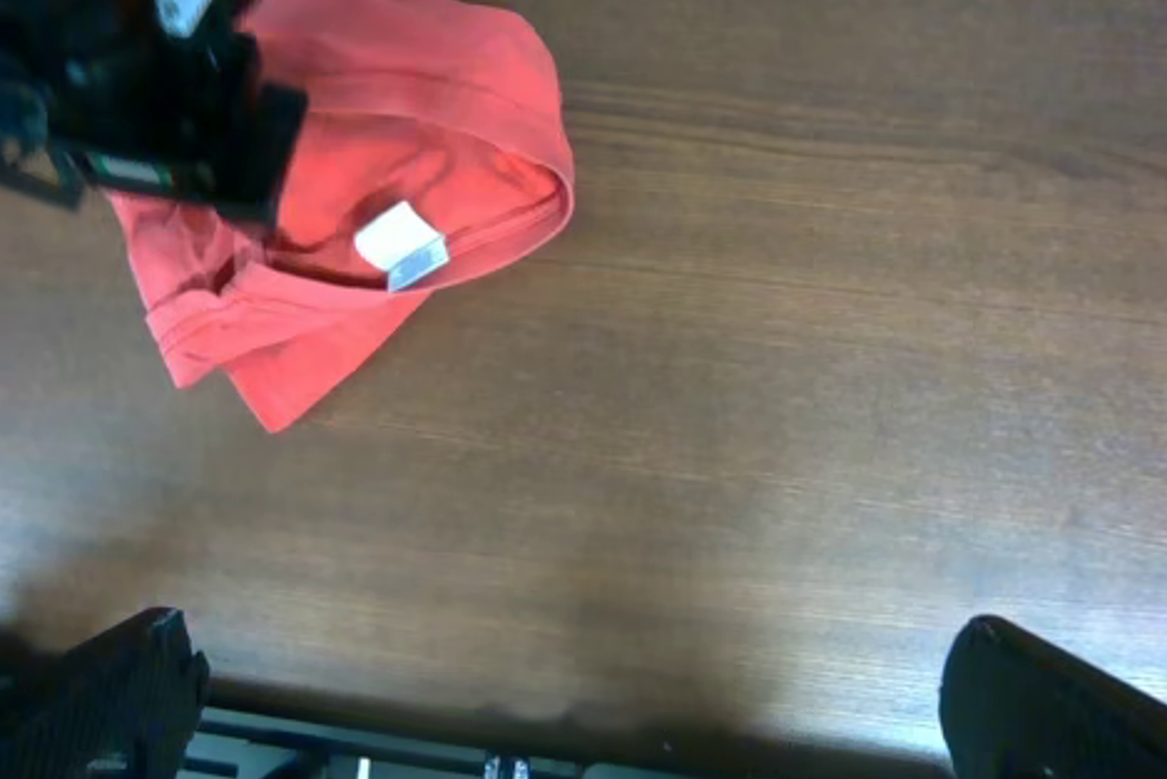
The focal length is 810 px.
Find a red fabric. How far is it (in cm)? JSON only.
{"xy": [421, 70], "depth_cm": 38.2}
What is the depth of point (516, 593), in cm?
42.7
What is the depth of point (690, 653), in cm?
41.4
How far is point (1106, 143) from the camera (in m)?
0.42
